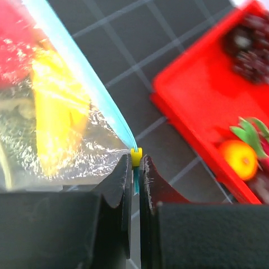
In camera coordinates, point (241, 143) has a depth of 0.397 m.
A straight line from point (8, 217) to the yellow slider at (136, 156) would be 0.101 m long.
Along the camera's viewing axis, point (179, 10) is 0.455 m out.
